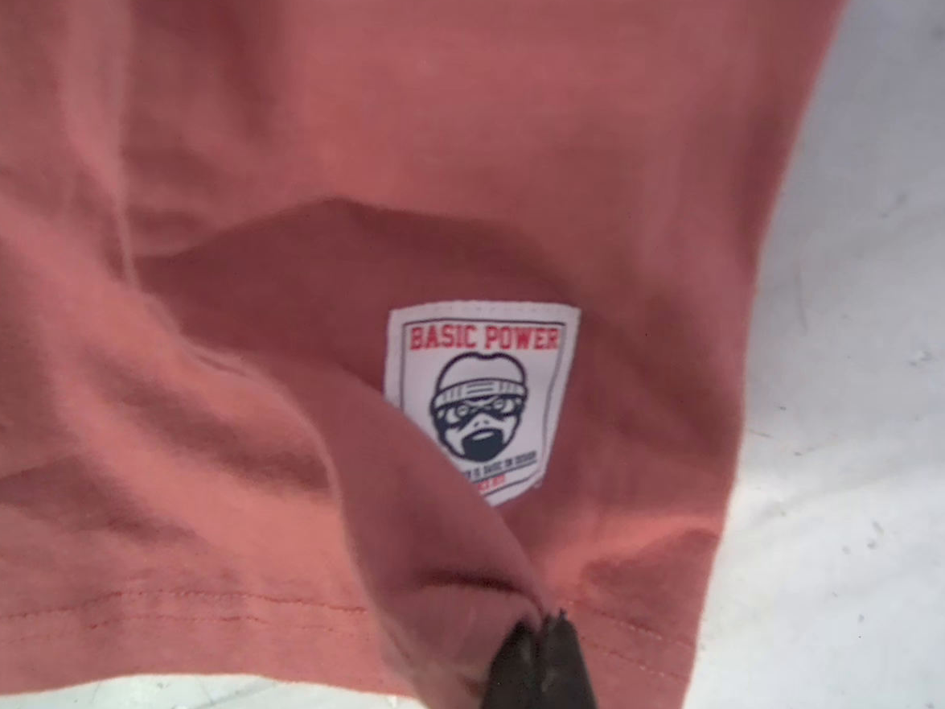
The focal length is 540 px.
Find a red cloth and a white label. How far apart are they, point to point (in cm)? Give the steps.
Red cloth: pixel (233, 112), depth ~ 10.3 cm
White label: pixel (480, 360), depth ~ 11.4 cm
Gap in the image plane ~ 6.4 cm
Depth gap = 11.4 - 10.3 = 1.1 cm
Total distance = sqrt(gap in the image plane**2 + depth gap**2) = sqrt(6.4**2 + 1.1**2) = 6.5 cm
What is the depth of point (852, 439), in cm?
13.1
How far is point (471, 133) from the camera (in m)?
0.107
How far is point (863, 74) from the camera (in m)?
0.112
